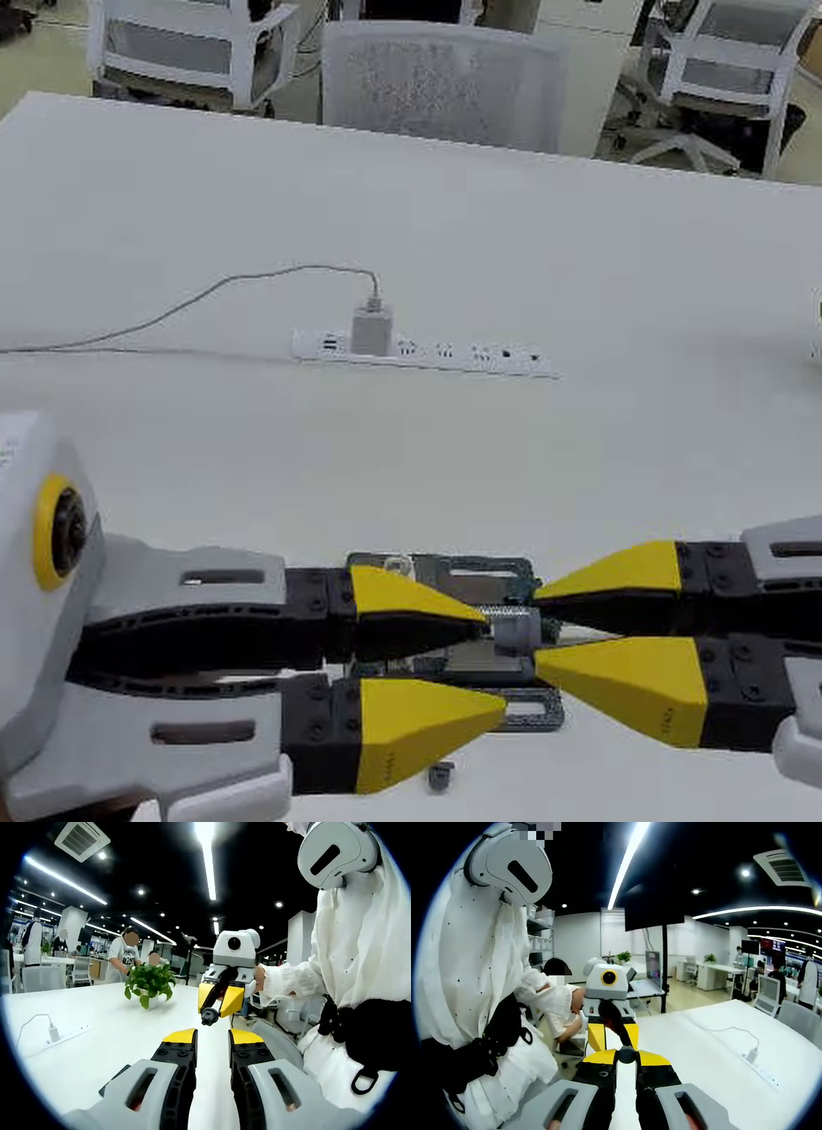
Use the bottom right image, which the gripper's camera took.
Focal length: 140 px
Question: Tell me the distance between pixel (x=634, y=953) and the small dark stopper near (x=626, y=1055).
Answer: 472.2 centimeters.

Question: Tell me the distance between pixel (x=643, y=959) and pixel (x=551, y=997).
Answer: 457.5 centimeters.

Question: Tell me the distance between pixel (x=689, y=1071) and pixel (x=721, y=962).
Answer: 649.3 centimeters.

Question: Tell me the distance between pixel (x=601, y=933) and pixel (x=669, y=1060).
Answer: 451.1 centimeters.

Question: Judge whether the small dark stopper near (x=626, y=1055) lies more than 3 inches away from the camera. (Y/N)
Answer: Y.

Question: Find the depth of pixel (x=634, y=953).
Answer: 466.4 centimeters.

